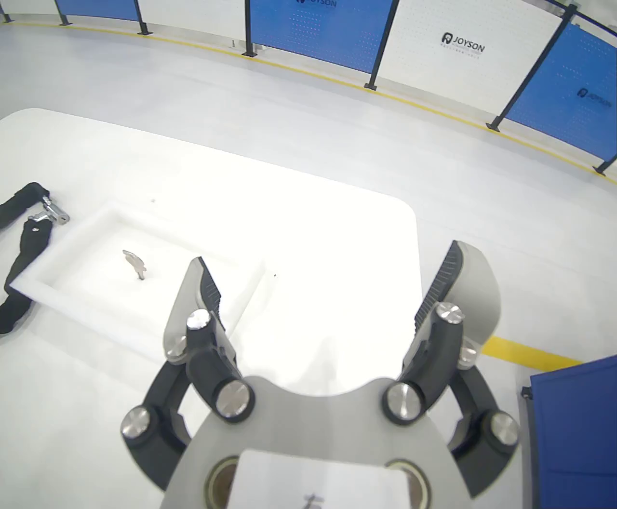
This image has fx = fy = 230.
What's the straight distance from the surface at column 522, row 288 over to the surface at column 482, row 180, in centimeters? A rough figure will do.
~98 cm

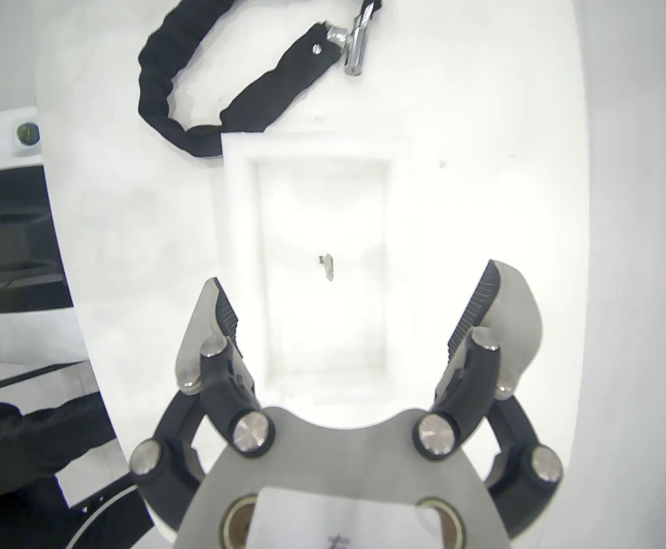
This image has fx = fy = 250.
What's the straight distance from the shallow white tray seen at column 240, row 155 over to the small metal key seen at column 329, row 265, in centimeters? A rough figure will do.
~13 cm

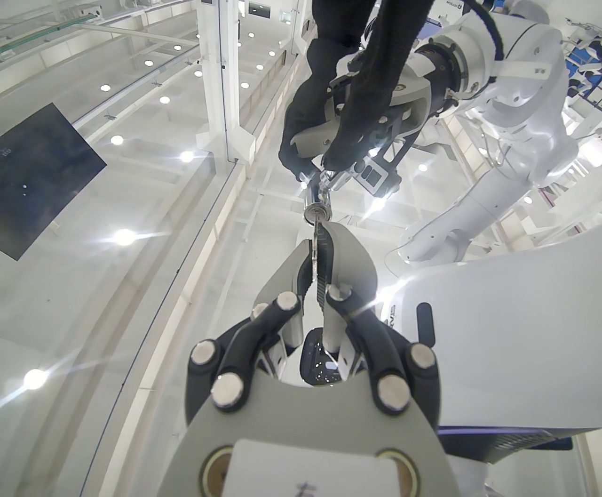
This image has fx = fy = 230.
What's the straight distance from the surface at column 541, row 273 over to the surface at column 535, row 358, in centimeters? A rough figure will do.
~10 cm

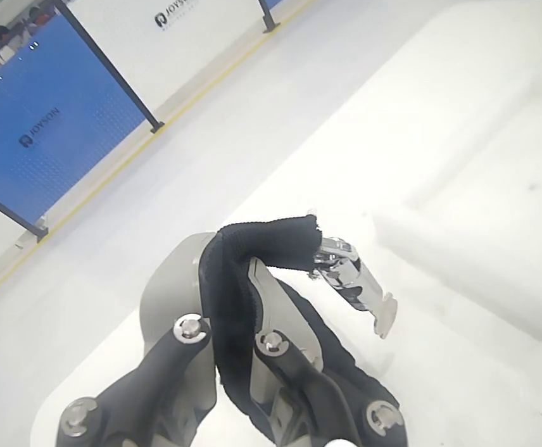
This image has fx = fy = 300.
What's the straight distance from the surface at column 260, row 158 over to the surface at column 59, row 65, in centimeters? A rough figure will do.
~185 cm

